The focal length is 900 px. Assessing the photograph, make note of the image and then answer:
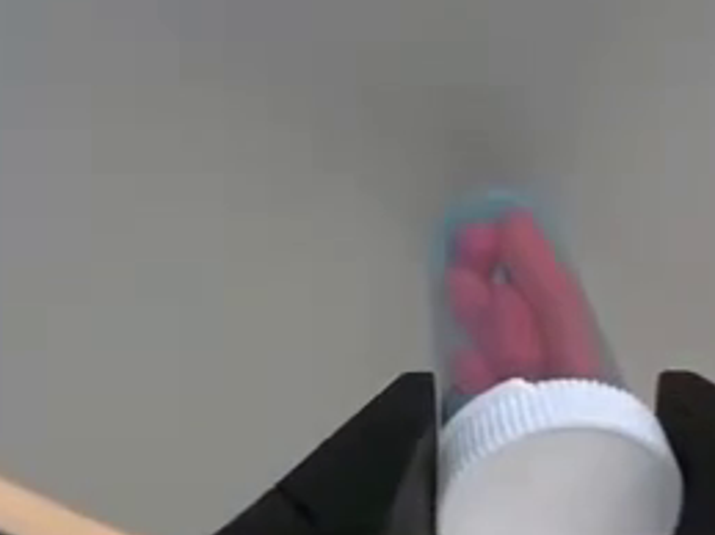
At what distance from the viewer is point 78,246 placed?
166 mm

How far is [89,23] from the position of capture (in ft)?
0.474

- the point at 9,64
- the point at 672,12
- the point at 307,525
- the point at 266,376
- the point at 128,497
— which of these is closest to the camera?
the point at 307,525

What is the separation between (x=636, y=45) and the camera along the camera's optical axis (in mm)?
133

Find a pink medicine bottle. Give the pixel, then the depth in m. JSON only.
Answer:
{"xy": [517, 315], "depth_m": 0.112}

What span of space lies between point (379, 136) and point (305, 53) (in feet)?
0.057

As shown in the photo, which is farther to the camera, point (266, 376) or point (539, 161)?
point (266, 376)

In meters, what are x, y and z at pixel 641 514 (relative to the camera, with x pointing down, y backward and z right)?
(0.026, -0.090, 0.029)

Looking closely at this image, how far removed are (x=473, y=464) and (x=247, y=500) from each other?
0.380ft

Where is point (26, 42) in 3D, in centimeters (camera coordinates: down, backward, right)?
(-3.5, -14.8, -5.1)

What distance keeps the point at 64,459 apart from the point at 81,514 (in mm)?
16

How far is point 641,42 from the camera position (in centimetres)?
13.2

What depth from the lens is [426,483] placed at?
0.087 metres

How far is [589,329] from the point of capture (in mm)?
109

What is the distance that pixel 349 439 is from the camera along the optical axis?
0.087m

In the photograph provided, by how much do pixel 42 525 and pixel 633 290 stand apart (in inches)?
5.40

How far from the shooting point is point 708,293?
6.00 inches

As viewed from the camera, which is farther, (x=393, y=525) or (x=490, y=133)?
(x=490, y=133)
